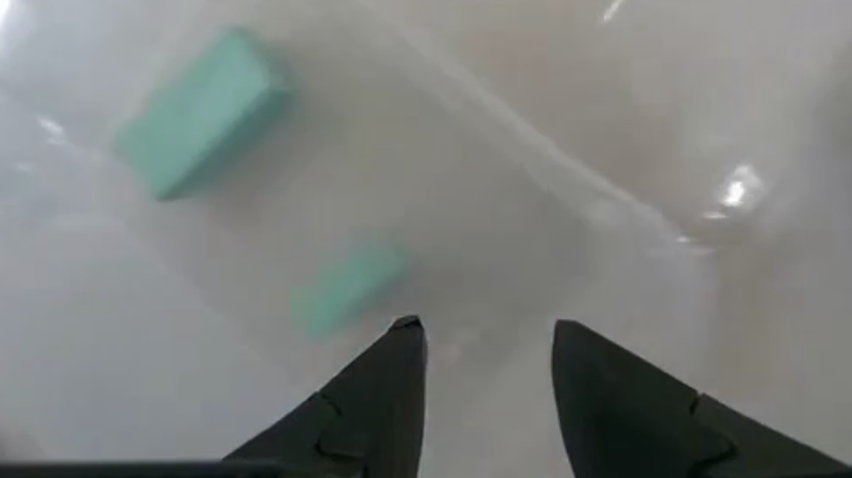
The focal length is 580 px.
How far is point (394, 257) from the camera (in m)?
0.210
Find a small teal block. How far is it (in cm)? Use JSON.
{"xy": [216, 109], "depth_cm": 20.0}
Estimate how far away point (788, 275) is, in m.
0.182
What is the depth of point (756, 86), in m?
0.179
